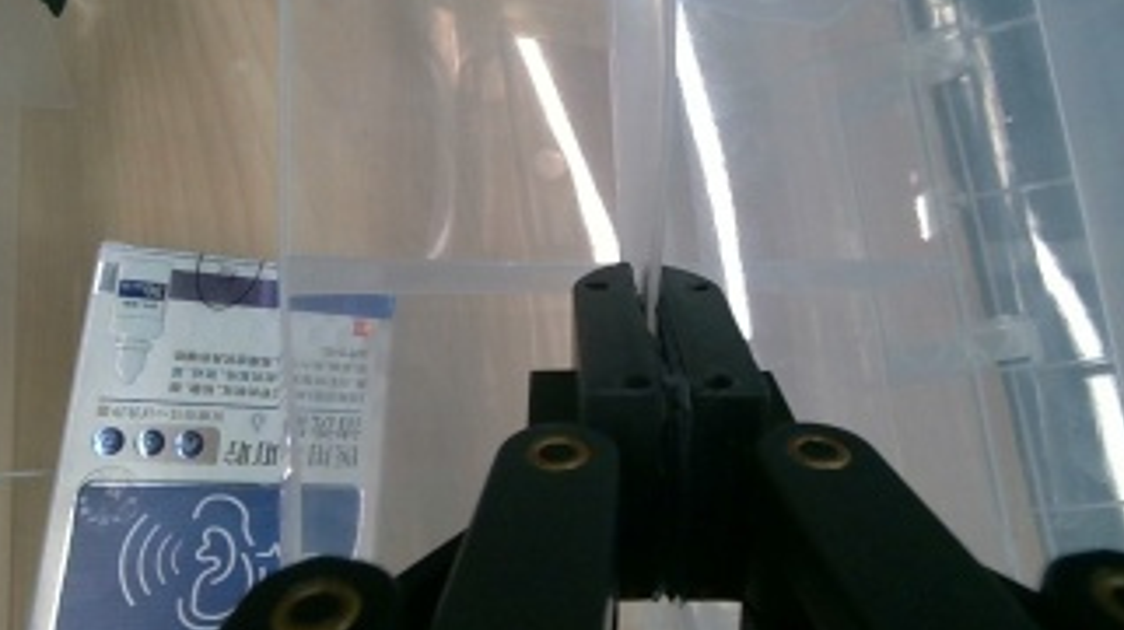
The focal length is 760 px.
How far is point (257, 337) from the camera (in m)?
0.23
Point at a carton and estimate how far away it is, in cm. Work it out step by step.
Position in the image: (190, 498)
Edge pixels: (57, 459), (367, 514)
Size in the image = sqrt((367 - 57)^2 + (514 - 459)^2) = 315 px
Real size ≈ 8.5 cm
Depth = focal length * real size / size in the image = 760 * 8.5 / 315 = 20.5 cm
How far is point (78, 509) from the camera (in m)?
0.20
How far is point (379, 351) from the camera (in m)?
0.24
